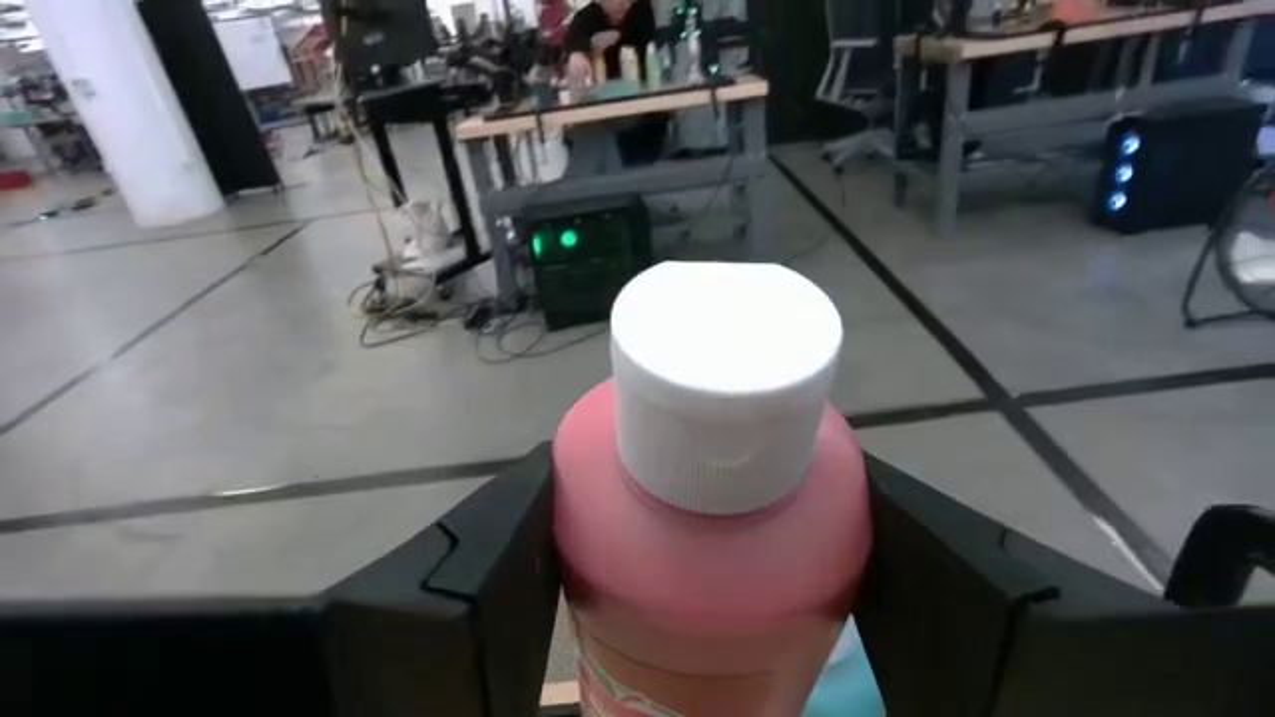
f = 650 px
**Give an estimate of the distance between the cap seen at 724,327 and the pink bottle seen at 714,528. Use cm. Number only.**
2.6

**Can you estimate how wide the cap actually is in cm? Number only.**
2.4

